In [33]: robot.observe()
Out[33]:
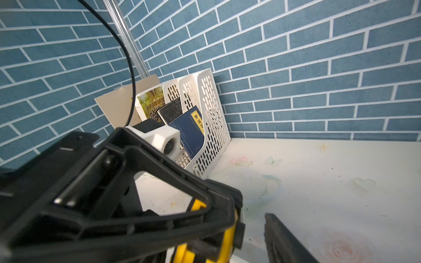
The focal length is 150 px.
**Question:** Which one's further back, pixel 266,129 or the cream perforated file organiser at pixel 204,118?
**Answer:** Pixel 266,129.

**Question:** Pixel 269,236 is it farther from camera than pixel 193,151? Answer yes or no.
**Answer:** No.

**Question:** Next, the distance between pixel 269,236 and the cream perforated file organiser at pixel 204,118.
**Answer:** 0.401 m.

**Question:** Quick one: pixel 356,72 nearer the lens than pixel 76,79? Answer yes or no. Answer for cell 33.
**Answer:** Yes.

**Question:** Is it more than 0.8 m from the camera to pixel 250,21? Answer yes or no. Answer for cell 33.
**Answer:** No.

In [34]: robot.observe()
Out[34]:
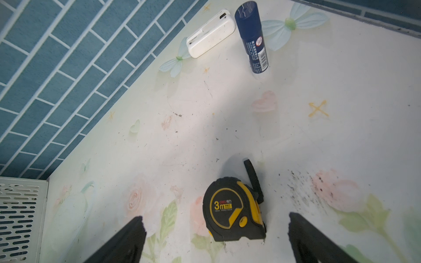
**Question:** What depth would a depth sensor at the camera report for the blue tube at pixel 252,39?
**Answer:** 0.181 m.

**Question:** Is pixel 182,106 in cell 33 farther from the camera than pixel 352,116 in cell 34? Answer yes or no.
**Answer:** Yes.

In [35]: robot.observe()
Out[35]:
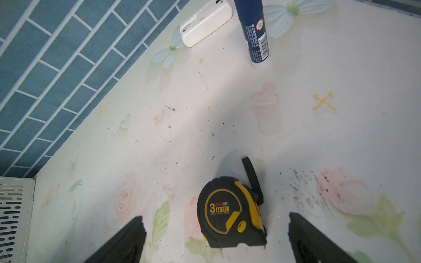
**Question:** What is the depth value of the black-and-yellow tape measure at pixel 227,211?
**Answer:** 0.145 m.

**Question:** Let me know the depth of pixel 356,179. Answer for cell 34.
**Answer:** 0.148 m.

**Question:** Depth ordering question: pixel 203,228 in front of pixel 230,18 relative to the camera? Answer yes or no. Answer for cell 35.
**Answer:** Yes.

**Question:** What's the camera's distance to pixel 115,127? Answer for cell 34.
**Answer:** 0.403 m.

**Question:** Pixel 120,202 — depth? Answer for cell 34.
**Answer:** 0.295 m.

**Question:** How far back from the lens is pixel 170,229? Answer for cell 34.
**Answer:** 0.225 m.

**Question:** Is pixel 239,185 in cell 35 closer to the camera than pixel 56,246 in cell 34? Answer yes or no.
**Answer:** Yes.

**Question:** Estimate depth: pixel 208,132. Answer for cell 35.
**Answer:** 0.225 m.

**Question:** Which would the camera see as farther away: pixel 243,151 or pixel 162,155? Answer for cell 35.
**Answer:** Pixel 162,155.

